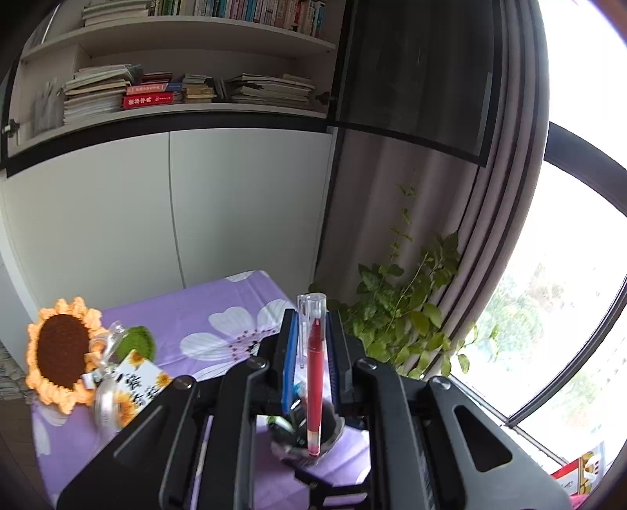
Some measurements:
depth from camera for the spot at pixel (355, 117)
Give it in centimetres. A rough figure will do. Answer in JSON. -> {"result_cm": 66}
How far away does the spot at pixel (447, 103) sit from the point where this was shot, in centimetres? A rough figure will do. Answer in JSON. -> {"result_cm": 45}
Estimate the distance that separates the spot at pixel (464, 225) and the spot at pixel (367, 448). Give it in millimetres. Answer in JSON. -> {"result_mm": 584}
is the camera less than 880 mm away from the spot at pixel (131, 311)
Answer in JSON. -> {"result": true}
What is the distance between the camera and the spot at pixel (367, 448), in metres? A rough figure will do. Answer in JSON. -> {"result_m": 0.24}
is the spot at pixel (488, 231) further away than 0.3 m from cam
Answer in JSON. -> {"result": true}
